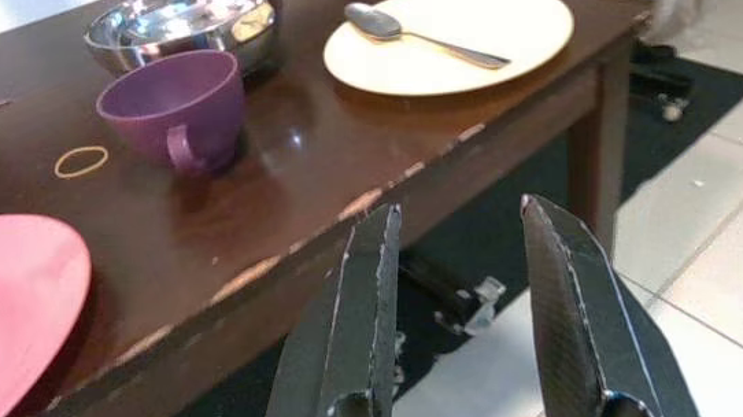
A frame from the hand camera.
Tell me the width of the purple cup near (183, 133) in the real world.
=> 8.3 centimetres
What's the depth to the spoon near (380, 26)?
=> 50.1 centimetres
Compute the depth of the purple cup near (183, 133) in camera coordinates.
=> 35.0 centimetres
